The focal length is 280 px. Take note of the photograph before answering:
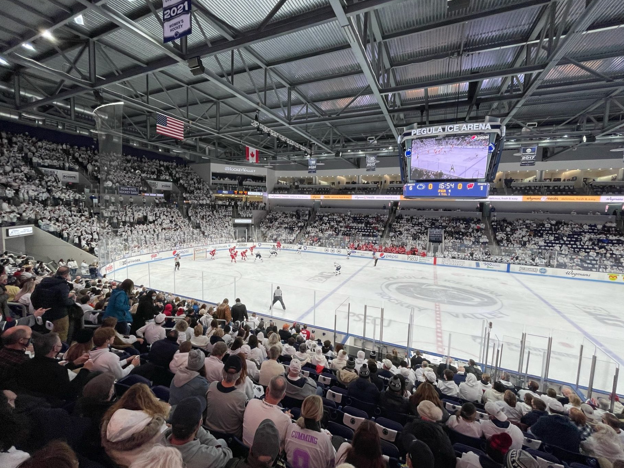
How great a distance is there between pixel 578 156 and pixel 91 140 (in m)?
46.8

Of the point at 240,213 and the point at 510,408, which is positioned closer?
the point at 510,408

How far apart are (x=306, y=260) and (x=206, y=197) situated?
1905 cm

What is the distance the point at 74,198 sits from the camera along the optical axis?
67.4ft

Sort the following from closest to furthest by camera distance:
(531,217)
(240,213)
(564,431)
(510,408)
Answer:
(564,431) < (510,408) < (531,217) < (240,213)

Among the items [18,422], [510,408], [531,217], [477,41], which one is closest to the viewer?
[18,422]

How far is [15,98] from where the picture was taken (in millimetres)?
13464

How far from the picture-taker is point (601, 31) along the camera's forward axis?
8969mm

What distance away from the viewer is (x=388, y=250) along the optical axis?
91.5ft

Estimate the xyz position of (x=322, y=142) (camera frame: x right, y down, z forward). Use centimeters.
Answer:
(77, -716, 2168)

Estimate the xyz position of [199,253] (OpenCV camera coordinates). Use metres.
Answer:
(-10.62, 1.81, 26.13)

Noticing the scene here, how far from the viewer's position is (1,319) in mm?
4088

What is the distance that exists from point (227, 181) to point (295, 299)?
31.6 meters

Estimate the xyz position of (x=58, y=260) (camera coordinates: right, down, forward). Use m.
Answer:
(-14.98, 1.58, 16.21)

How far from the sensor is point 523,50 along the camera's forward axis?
386 inches

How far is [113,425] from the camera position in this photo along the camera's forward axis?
1694mm

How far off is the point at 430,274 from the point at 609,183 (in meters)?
22.0

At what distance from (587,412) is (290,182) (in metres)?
43.5

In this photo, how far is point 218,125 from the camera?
16648mm

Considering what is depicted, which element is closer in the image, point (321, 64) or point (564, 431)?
point (564, 431)

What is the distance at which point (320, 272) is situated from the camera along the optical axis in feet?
66.3

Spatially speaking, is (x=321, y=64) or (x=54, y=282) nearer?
(x=54, y=282)

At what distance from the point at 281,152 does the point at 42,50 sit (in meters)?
20.7
